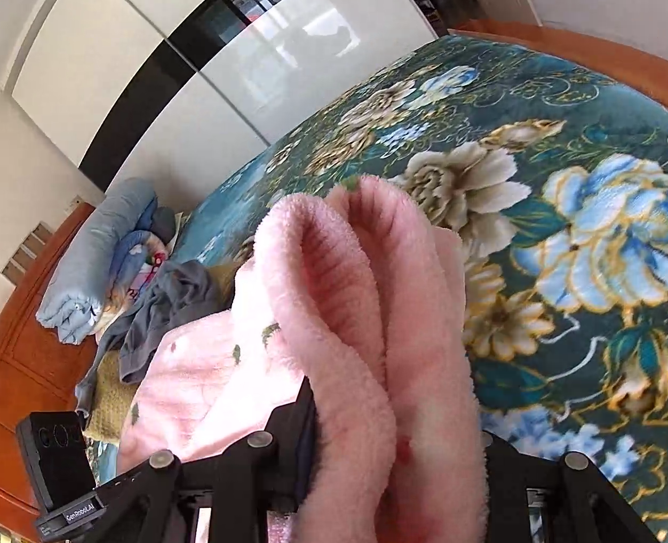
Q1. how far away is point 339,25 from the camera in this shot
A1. Point 339,25 is at a depth of 48.5 in.

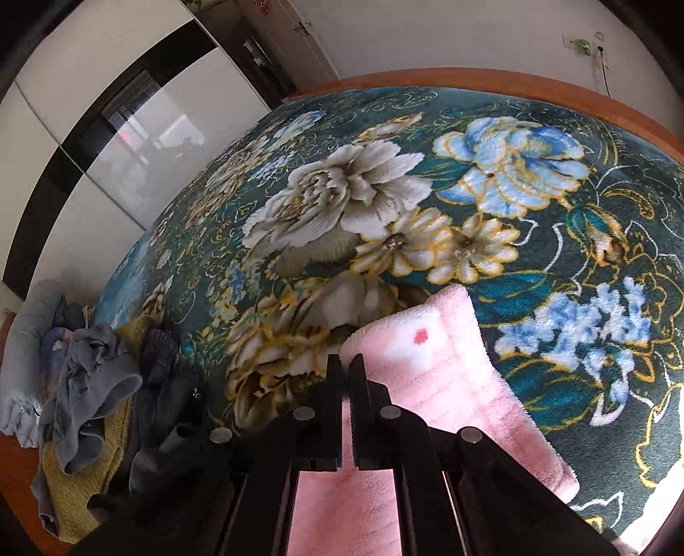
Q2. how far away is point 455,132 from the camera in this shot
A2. Point 455,132 is at a depth of 10.9 in.

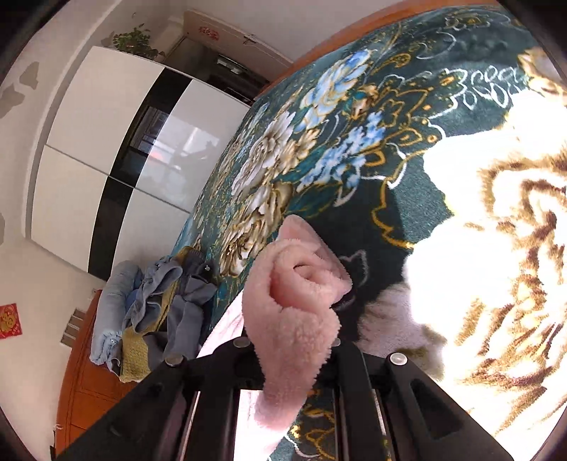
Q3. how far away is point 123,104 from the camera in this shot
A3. Point 123,104 is at a depth of 45.0 in.

